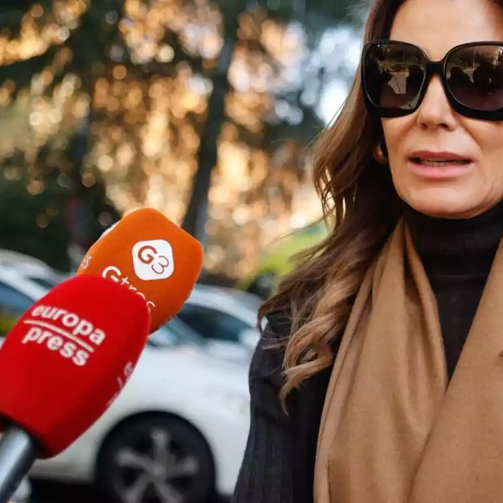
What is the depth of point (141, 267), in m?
1.605
